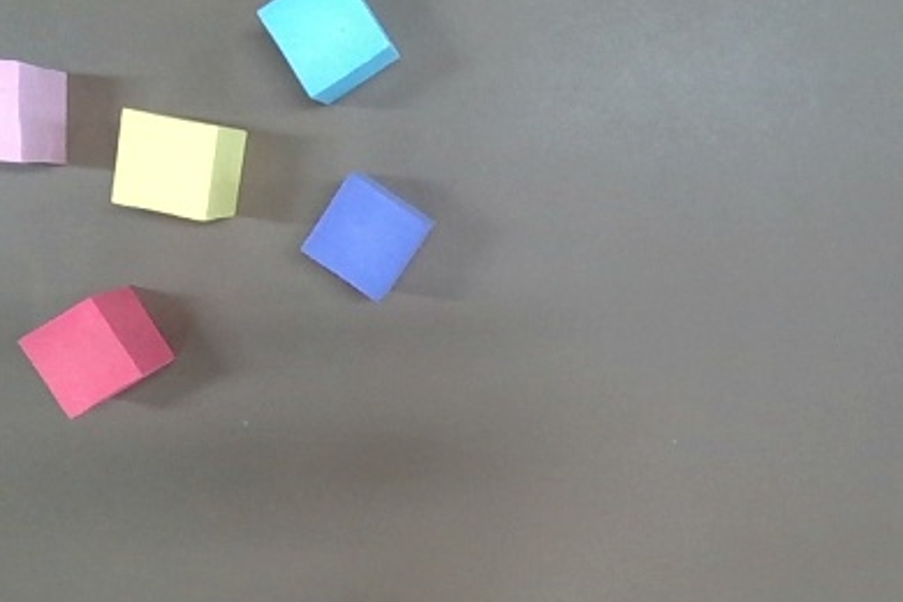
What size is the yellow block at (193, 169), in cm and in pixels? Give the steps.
Real span ~ 7.7 cm
Edge pixels: (116, 155), (239, 178)
Apparent span = sqrt((239 - 116)**2 + (178 - 155)**2) = 125 px
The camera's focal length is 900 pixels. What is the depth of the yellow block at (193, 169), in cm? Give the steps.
Distance = focal length * real span / apparent span = 900 * 7.7 / 125 = 55.4 cm
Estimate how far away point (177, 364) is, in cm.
64.7
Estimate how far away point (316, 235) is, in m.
0.57
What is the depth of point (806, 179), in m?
0.62
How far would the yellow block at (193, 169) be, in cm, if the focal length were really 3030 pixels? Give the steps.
Distance = focal length * real span / apparent span = 3030 * 7.7 / 125 = 186.6 cm
